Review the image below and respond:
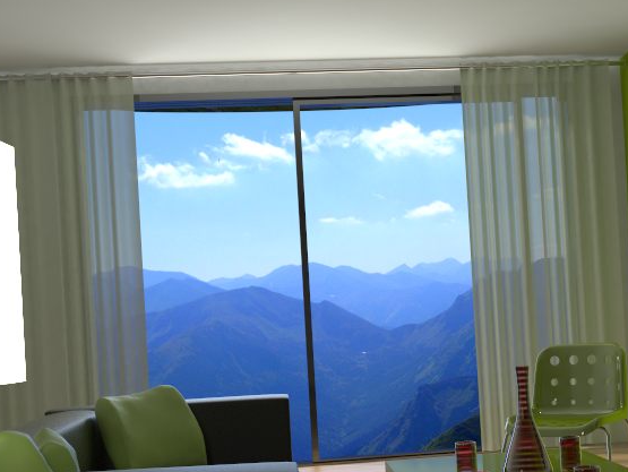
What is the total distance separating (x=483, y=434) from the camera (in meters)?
6.50

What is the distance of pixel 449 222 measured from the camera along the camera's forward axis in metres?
12.8

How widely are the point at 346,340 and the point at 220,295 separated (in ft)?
5.55

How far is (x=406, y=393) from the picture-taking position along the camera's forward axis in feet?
41.7

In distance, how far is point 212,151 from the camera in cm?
1289

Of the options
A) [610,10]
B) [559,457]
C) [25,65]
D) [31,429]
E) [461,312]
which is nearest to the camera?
[31,429]

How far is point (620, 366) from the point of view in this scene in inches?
179

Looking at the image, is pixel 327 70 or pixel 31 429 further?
pixel 327 70

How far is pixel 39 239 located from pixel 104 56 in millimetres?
1206

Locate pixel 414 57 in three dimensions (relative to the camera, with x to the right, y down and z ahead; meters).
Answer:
(0.66, -1.17, 6.64)

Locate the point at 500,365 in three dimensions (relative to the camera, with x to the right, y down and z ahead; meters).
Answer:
(1.23, 0.85, 6.49)

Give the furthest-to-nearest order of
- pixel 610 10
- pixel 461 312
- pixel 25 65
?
1. pixel 461 312
2. pixel 25 65
3. pixel 610 10

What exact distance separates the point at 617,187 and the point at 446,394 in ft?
20.7

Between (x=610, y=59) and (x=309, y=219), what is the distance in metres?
6.50

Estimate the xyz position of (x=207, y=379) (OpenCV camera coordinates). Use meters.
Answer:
(-1.32, 1.80, 12.59)

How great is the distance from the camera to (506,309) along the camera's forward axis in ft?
21.5

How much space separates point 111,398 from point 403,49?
10.9 feet

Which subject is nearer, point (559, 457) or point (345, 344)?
point (559, 457)

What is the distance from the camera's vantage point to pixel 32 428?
3400mm

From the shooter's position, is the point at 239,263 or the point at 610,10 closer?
the point at 610,10

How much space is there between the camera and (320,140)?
42.7 feet

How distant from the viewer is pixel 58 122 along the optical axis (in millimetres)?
6591

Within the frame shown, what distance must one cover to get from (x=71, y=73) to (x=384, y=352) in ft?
23.0
